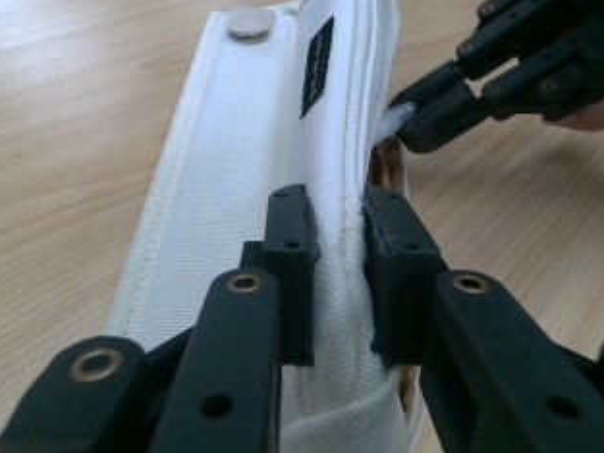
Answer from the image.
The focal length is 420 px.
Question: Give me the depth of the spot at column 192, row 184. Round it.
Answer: 8in.

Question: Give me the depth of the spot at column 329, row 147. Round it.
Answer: 5in.

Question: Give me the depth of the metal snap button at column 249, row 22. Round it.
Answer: 10in.

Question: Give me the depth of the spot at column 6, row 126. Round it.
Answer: 8in.

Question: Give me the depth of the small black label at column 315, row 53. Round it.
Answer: 6in.

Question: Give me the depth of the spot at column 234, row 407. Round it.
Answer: 2in.

